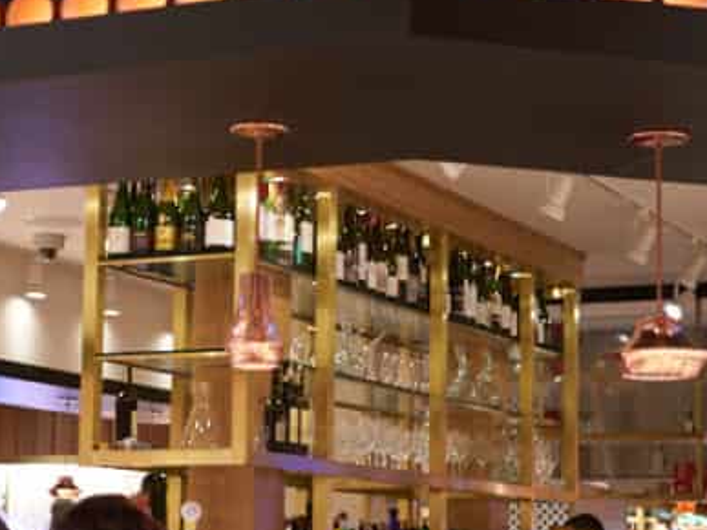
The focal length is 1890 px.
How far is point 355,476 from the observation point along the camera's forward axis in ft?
26.3

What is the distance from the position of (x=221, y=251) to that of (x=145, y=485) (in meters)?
1.13

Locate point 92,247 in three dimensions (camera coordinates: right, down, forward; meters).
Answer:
(-1.06, -0.07, 7.60)

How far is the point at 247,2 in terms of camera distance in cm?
408

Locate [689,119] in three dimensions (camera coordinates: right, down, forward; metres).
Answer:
(0.81, -0.35, 4.60)

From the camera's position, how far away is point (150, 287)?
7789 mm

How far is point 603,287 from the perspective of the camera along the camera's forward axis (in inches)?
513

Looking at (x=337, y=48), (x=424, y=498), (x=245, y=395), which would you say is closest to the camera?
(x=337, y=48)

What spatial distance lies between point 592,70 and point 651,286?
8.57 metres

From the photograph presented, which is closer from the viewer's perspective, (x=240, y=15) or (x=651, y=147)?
(x=240, y=15)

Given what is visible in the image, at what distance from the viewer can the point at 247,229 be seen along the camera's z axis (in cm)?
724

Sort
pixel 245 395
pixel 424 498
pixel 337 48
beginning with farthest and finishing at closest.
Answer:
pixel 424 498 → pixel 245 395 → pixel 337 48

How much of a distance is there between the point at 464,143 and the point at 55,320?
27.0 feet

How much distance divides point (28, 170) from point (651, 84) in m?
1.97

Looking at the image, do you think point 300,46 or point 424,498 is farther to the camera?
point 424,498

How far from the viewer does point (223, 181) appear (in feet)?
24.8

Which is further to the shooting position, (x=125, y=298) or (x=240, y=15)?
(x=125, y=298)

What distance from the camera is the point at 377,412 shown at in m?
8.61

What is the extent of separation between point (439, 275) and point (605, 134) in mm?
4431

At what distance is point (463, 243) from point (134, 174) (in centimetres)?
440

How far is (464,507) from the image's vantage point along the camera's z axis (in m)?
9.93

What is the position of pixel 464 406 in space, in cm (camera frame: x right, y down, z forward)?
(56, 71, 952)

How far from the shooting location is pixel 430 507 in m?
9.21
